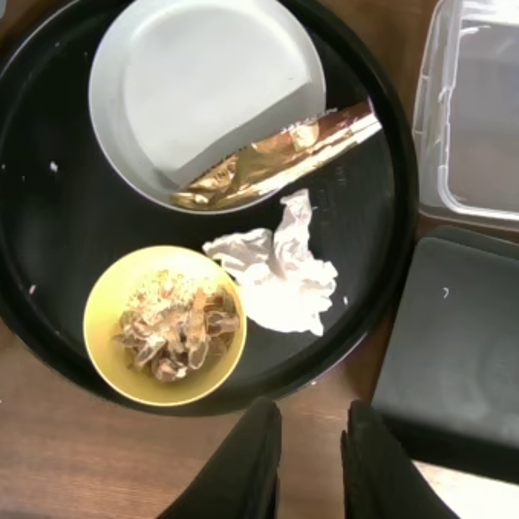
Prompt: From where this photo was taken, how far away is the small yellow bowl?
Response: 0.380 meters

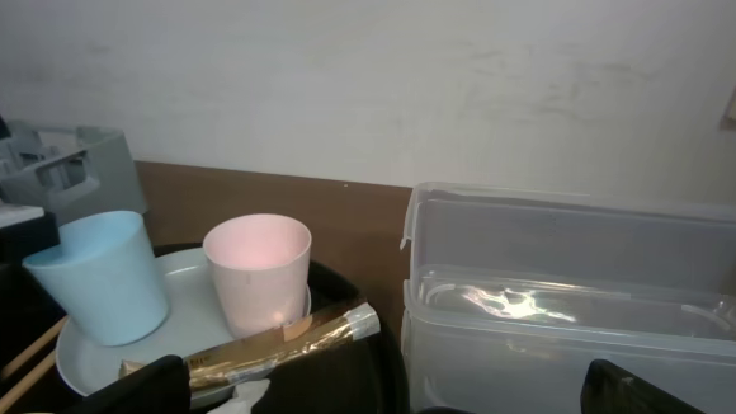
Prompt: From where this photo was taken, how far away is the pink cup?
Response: 0.333 meters

